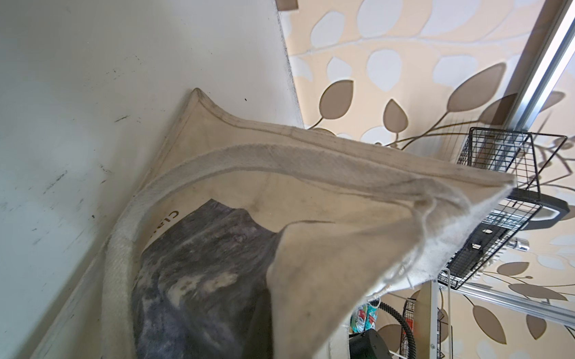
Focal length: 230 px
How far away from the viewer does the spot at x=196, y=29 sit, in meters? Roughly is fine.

0.26 meters

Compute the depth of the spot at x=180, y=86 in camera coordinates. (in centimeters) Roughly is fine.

25 centimeters

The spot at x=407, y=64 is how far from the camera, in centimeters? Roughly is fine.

44 centimeters

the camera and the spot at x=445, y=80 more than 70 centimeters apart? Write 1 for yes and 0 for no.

0

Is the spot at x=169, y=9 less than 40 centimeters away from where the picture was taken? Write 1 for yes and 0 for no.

1

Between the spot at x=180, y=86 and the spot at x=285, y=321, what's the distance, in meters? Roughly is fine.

0.26 meters

